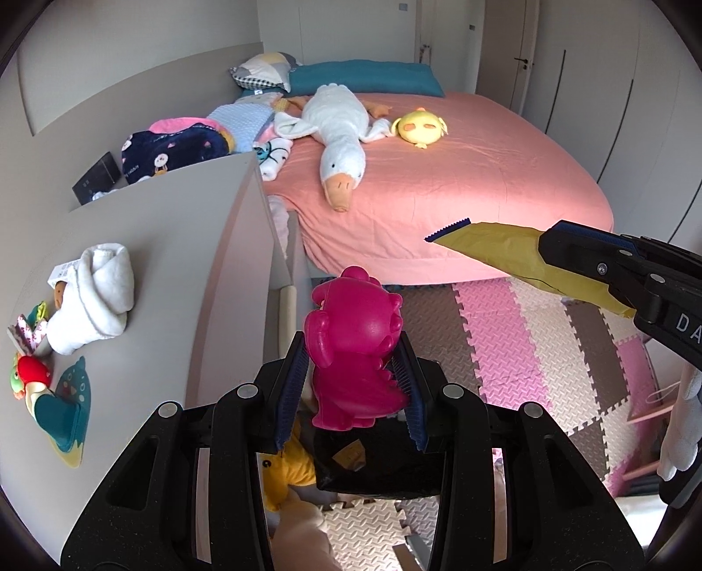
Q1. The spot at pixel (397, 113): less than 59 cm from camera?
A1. no

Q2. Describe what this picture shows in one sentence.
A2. A black gripper holds a glossy pink toy in a bedroom, with plush toys on a bed with pink sheets, a grey surface on the left and foam mat tiles on the floor.

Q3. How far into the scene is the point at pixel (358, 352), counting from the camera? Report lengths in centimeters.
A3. roughly 9.5 cm

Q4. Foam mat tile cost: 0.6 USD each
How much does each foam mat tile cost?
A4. Each foam mat tile costs 0.6 USD.

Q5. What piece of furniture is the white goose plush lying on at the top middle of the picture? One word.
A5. Bed

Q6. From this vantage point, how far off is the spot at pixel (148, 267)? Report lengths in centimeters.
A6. roughly 21.2 cm

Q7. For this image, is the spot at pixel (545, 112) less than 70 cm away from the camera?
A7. no

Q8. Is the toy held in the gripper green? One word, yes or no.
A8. No

